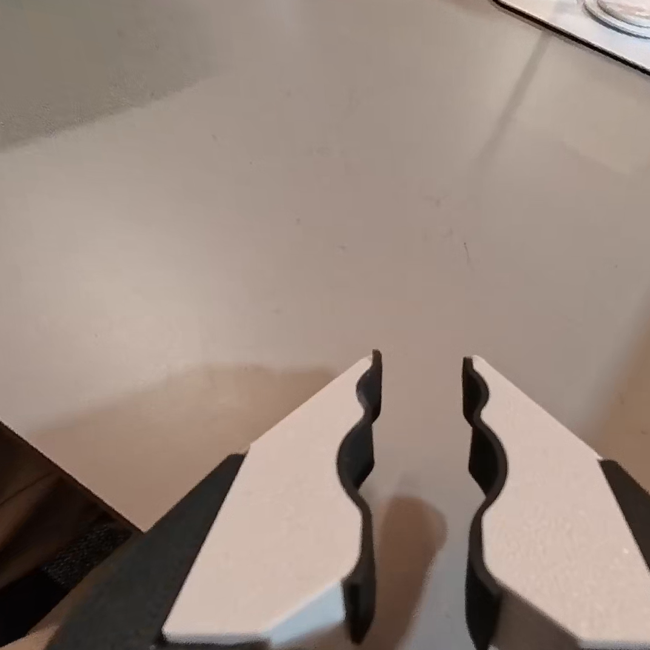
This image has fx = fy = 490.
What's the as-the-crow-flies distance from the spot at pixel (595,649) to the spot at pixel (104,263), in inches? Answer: 9
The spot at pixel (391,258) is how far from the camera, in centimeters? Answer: 23
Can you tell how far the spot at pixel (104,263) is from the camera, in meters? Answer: 0.23
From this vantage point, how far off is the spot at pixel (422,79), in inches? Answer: 14
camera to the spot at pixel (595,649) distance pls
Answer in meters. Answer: 0.05
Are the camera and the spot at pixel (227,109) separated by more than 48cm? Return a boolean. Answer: false
